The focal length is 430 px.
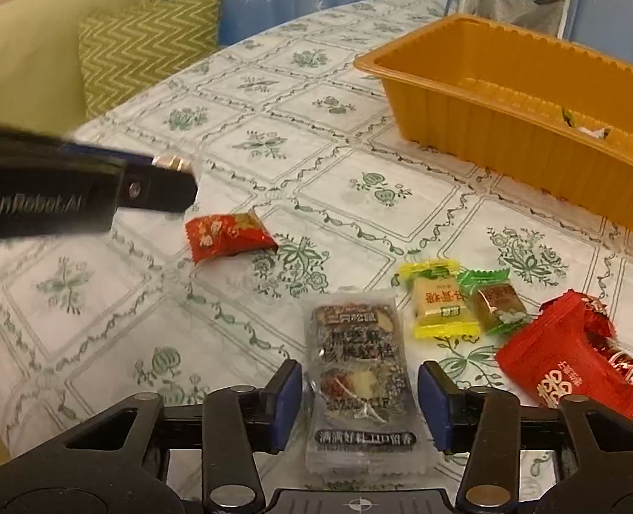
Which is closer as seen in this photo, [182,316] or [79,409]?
[79,409]

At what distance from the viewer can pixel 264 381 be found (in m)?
0.182

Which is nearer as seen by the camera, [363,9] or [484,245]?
[484,245]

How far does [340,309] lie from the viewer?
0.155 metres

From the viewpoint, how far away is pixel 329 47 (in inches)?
19.09

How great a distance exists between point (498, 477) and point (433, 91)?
0.256 metres

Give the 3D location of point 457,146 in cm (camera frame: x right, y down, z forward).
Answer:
(9.9, -8.0, 29.2)

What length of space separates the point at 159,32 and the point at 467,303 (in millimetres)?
974

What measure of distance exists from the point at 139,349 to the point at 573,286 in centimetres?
22.9

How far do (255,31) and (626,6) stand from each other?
0.965 m

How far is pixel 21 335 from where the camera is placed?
0.202m

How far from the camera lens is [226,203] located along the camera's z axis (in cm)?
27.3

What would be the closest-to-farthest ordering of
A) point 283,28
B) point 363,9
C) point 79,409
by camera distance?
point 79,409 → point 283,28 → point 363,9

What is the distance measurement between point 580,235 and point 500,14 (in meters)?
0.384

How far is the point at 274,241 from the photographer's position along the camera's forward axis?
24.6 cm

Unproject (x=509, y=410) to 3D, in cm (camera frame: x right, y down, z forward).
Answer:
(4.0, 3.2, 8.0)

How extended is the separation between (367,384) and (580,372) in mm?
86

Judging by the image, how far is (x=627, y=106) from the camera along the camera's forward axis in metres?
0.319

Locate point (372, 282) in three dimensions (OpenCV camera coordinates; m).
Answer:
(0.028, 0.013, 0.220)

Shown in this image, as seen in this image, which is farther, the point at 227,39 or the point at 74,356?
the point at 227,39

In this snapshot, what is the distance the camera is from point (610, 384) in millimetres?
134

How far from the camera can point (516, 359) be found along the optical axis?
170mm

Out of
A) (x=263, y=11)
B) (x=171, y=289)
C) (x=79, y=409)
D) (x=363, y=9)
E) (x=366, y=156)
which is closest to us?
(x=79, y=409)
